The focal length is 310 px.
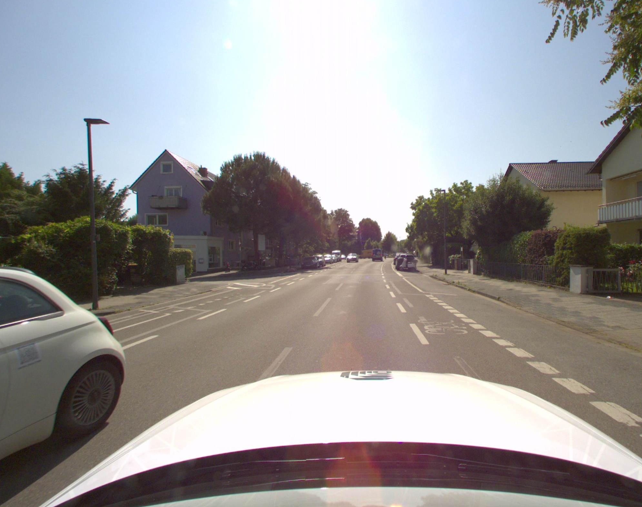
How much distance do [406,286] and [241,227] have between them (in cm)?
2177

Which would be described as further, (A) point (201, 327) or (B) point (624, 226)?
(B) point (624, 226)

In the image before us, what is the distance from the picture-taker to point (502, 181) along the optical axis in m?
17.9

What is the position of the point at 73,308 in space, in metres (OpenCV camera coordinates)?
(-2.09, 0.47, 3.00)

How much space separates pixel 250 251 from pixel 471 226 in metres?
32.9

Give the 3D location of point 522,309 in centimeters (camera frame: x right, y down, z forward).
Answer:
(568, 156, 809)

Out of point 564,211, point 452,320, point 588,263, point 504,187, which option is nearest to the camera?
point 452,320

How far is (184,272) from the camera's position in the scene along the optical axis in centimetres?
1952

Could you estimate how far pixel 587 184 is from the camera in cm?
2347

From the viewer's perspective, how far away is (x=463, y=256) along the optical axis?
25466mm

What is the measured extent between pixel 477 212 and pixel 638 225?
9.27 m

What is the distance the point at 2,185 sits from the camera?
17811 millimetres

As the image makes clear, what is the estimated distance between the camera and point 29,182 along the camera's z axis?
18.5 m

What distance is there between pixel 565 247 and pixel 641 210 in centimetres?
863

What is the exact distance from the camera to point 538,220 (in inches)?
662

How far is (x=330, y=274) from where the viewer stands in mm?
23181

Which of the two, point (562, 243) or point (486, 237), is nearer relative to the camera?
point (562, 243)

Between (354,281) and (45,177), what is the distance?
15597 mm

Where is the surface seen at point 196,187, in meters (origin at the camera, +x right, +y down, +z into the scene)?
(-13.07, -6.97, 35.65)

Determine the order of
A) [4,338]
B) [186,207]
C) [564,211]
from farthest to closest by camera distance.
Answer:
1. [186,207]
2. [564,211]
3. [4,338]

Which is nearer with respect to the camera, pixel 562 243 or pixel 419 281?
pixel 562 243

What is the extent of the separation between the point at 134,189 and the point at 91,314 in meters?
38.7

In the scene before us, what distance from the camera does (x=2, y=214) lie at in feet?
52.2
